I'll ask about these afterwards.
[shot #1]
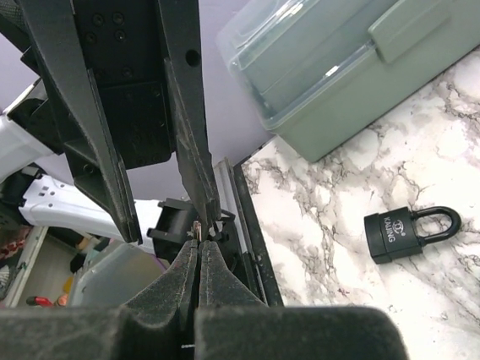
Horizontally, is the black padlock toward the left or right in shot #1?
right
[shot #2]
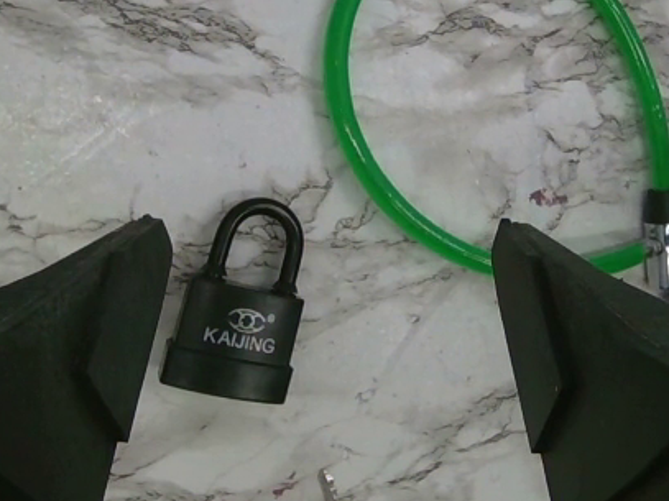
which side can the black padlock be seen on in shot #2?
left
